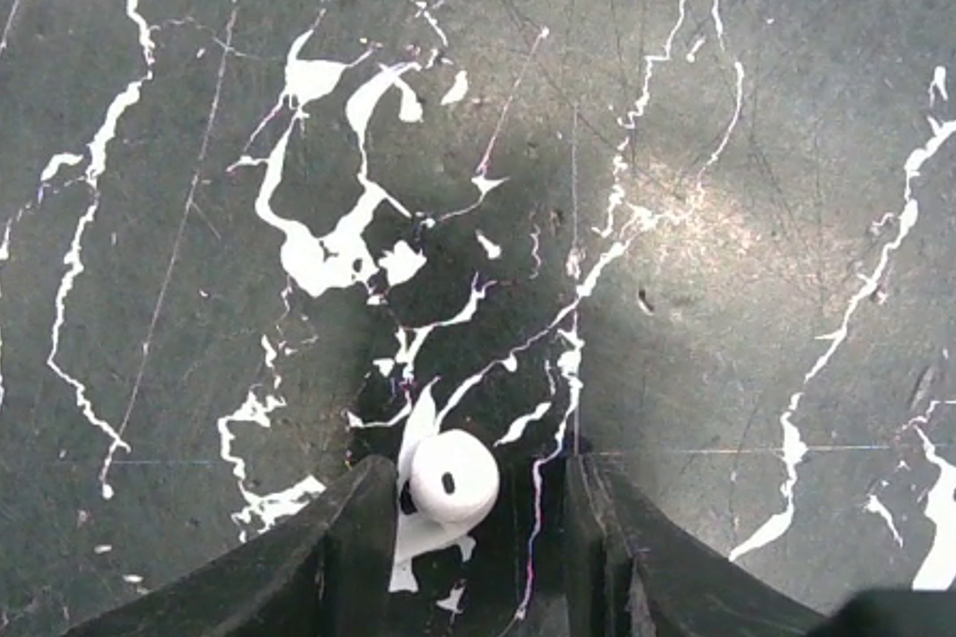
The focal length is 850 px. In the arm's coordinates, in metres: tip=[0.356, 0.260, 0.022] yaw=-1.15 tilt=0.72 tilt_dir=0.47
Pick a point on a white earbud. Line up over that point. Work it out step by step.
White earbud: pixel (451, 477)
Spot straight below the gripper: (479, 467)
Offset right in the picture: about -0.005 m
Offset up in the picture: about -0.002 m
Picture right, in the arm's axes = (cos(yaw), sin(yaw)) = (cos(-1.15), sin(-1.15)) = (0.408, -0.913)
Picture up, in the arm's axes = (-sin(yaw), cos(yaw)) = (0.913, 0.408)
Move = offset right * picture right + offset up * picture up = -0.005 * (0.408, -0.913) + (-0.002) * (0.913, 0.408) = (-0.004, 0.004) m
New position = tip + move = (0.356, 0.260) + (-0.004, 0.004) = (0.352, 0.264) m
Distance to move = sqrt((-0.004)^2 + 0.004^2) = 0.006 m
Lined up before the move (within 0.02 m)? 0.006 < 0.02, so yes
